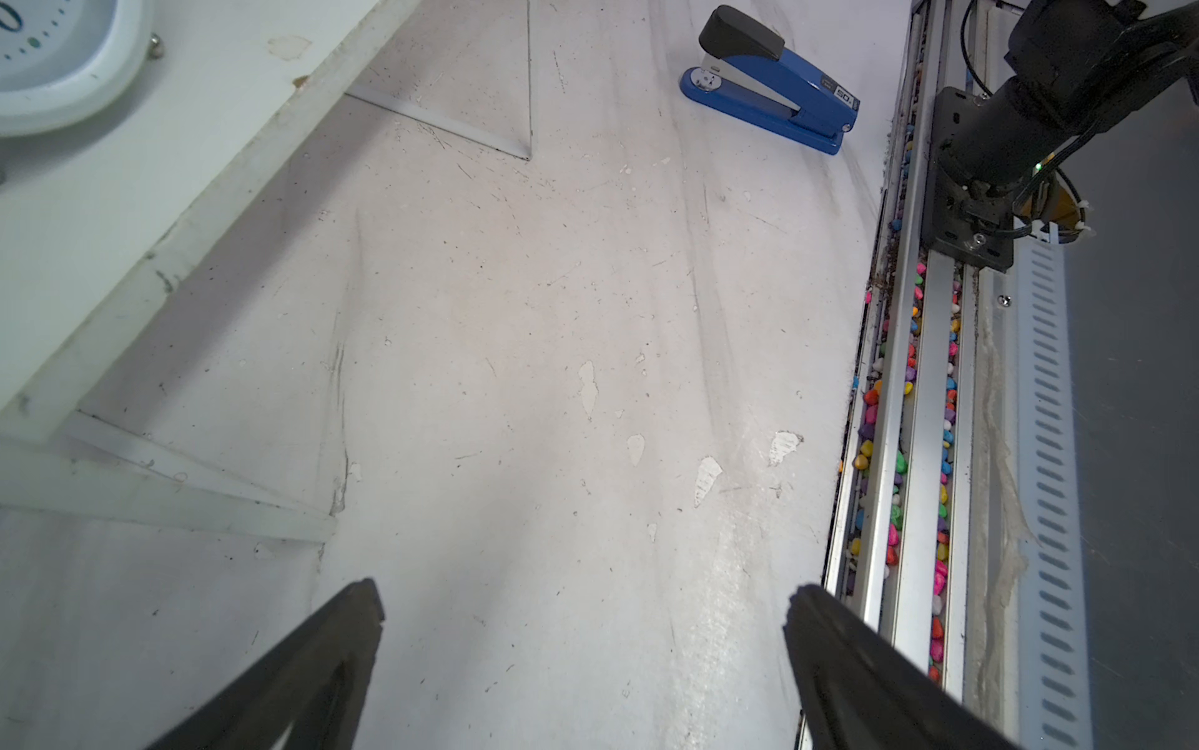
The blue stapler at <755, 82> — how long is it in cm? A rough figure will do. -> about 14 centimetres
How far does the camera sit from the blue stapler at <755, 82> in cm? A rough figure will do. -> about 37 centimetres
